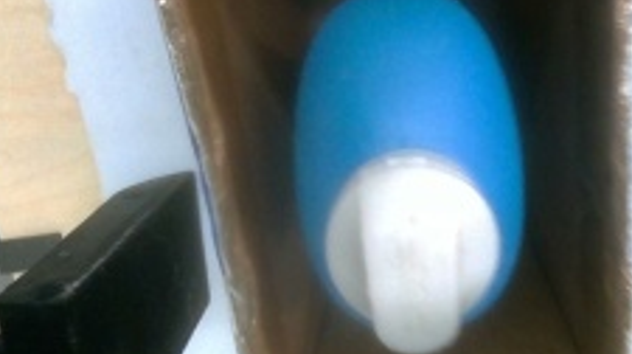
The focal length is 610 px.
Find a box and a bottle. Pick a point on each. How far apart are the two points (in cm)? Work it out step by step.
Box: at (206, 63), depth ~ 13.7 cm
Bottle: at (411, 116), depth ~ 12.5 cm
Offset across the image ~ 4.7 cm
Depth offset = 13.7 - 12.5 = 1.2 cm
Distance = sqrt(offset across the image**2 + depth offset**2) = sqrt(4.7**2 + 1.2**2) = 4.9 cm
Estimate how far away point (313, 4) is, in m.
0.281
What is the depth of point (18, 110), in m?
0.321
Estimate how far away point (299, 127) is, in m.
0.144
